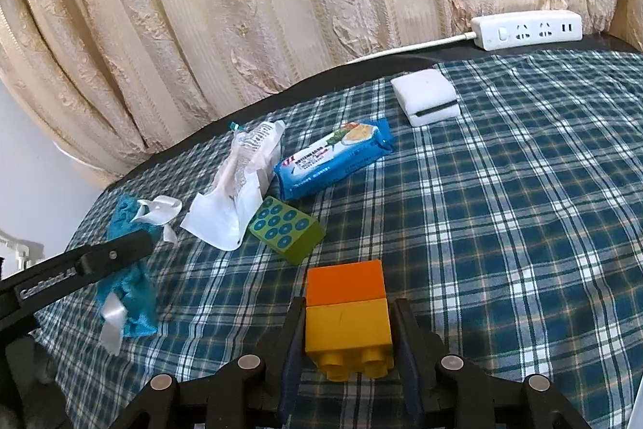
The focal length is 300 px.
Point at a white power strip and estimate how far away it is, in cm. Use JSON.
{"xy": [541, 25], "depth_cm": 27.6}
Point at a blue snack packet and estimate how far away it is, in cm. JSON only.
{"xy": [353, 145], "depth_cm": 20.9}
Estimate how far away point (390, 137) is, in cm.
22.2
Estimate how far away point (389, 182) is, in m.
0.203
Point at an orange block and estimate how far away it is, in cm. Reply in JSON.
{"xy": [346, 283], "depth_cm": 11.2}
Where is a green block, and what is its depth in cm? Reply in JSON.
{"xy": [292, 233], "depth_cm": 18.1}
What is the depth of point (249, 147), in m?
0.231
